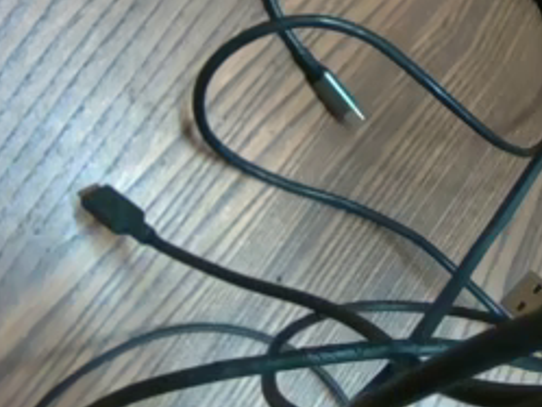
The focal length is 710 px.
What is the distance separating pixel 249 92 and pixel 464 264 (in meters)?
0.135

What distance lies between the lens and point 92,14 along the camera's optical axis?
310mm

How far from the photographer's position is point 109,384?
0.982 feet

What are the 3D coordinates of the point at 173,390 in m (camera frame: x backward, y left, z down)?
(-0.305, 0.038, 0.077)

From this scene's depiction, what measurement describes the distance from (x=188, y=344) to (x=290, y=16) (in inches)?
6.03

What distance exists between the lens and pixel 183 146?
1.037 ft

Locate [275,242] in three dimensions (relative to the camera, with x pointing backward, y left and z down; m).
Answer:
(-0.324, -0.003, 0.017)

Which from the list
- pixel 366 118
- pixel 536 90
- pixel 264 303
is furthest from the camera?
pixel 536 90

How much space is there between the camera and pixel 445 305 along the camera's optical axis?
0.340 metres

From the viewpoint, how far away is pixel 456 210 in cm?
35.1

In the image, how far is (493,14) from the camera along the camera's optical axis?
0.369m

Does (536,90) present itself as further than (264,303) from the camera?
Yes

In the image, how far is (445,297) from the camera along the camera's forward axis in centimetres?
34.2

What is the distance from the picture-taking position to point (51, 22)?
306 mm

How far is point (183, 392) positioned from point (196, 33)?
6.03 inches

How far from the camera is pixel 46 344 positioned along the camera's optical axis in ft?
0.967

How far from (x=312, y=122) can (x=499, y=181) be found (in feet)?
0.351

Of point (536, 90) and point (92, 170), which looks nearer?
point (92, 170)

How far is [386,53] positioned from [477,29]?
0.059 meters

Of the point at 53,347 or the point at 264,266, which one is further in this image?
the point at 264,266

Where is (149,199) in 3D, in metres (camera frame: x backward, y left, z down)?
(-0.310, 0.048, -0.002)

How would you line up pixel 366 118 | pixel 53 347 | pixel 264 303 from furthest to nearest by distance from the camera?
pixel 366 118
pixel 264 303
pixel 53 347

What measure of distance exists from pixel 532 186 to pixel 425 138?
0.070 m
